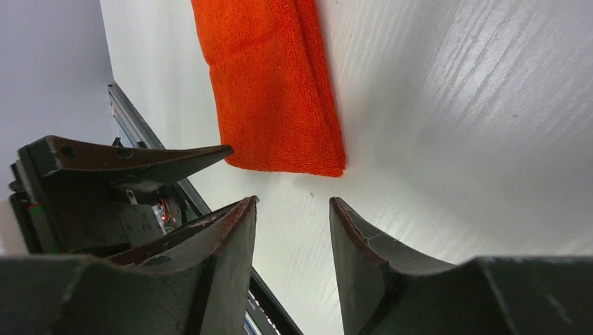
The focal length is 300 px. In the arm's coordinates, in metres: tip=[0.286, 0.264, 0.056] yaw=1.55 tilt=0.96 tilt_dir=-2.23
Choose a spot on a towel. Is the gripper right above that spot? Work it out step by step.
Towel: pixel (258, 34)
Going straight down, the gripper lands at: (356, 176)
Error right in the image ≈ -0.078 m
Error up in the image ≈ 0.079 m
Image right, in the arm's axes = (cos(yaw), sin(yaw)) = (cos(1.55), sin(1.55)) = (0.021, 1.000)
Image up, in the arm's axes = (-sin(yaw), cos(yaw)) = (-1.000, 0.021)
Move = error right × image right + error up × image up = -0.078 × (0.021, 1.000) + 0.079 × (-1.000, 0.021) = (-0.081, -0.076) m
New position = tip + move = (0.286, 0.264) + (-0.081, -0.076) = (0.205, 0.188) m
Length of the move = √((-0.081)² + (-0.076)²) = 0.111 m
Lined up (within 0.02 m)? 0.111 ≥ 0.02, so no
